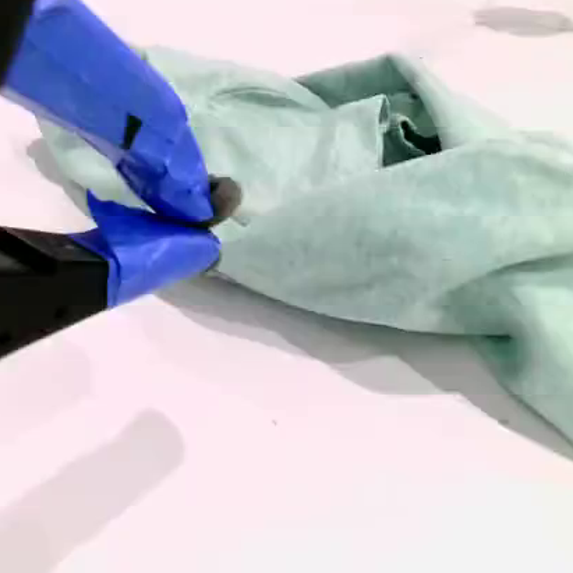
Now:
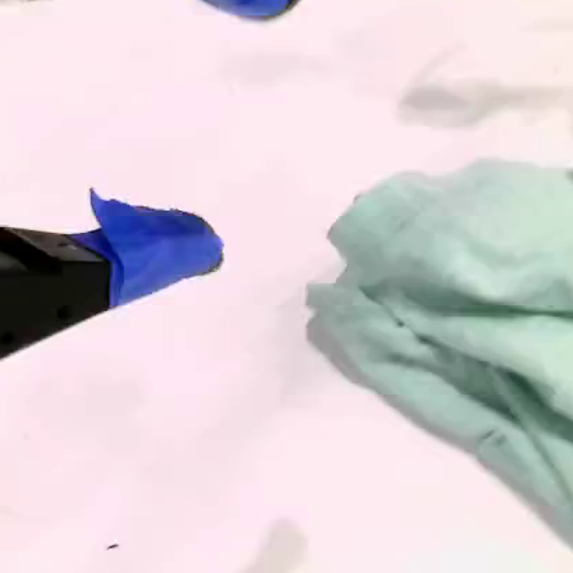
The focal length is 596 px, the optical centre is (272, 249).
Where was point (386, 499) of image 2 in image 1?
[118, 416]
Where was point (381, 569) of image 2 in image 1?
[76, 494]
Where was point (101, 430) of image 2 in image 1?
out of view
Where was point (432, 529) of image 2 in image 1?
[166, 449]
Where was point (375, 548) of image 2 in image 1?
[79, 469]
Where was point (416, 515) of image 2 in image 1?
[150, 433]
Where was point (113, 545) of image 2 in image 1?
out of view
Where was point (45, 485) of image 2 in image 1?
out of view
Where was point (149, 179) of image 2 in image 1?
out of view
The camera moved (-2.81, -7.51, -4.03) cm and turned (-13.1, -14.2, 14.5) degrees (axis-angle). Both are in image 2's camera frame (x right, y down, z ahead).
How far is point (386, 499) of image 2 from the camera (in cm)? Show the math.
Match in image 1: (118, 416)
Lens distortion: too large to triangulate
Depth ≈ 19.3 cm
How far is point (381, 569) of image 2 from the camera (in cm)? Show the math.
Match in image 1: (76, 494)
Lens distortion: too large to triangulate
Depth ≈ 18.2 cm
